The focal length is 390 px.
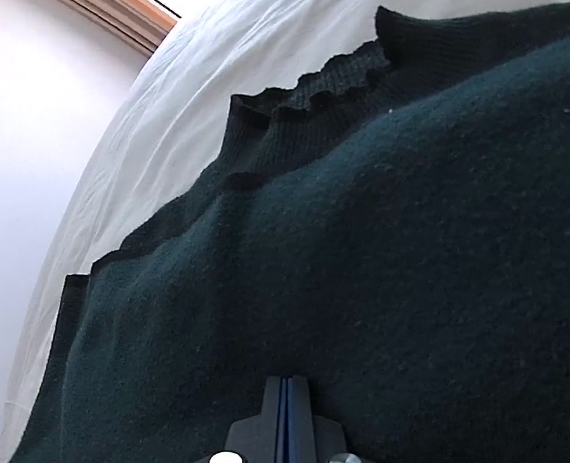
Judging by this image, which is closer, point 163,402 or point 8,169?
point 163,402

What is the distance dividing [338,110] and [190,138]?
0.659 feet

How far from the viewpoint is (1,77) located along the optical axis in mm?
1423

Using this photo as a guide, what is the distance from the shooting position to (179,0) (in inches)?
117.13

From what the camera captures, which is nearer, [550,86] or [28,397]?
[550,86]

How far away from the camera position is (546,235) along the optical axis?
81mm

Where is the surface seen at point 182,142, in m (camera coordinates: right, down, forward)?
(-0.096, -0.086, 0.357)

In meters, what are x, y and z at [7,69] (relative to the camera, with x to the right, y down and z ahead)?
(-1.346, -0.857, 1.462)

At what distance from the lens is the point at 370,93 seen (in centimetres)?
17.2

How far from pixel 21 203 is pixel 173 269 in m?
1.534

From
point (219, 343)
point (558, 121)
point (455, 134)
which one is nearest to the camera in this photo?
point (558, 121)

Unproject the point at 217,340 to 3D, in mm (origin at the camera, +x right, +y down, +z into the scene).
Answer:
(-26, 41, 142)

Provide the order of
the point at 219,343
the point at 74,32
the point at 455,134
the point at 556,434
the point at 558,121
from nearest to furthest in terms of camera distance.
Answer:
1. the point at 556,434
2. the point at 558,121
3. the point at 455,134
4. the point at 219,343
5. the point at 74,32

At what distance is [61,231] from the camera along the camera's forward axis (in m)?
0.622

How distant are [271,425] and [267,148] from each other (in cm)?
13.9

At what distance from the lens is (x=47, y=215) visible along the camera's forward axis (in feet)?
4.621

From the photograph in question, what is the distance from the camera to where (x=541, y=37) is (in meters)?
0.115

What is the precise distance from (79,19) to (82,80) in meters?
0.548

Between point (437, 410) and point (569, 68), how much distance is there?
11.0 cm

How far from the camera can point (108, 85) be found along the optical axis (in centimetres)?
196.9

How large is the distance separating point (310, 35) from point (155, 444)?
290 millimetres

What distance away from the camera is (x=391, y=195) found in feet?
0.385

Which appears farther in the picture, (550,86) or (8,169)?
(8,169)
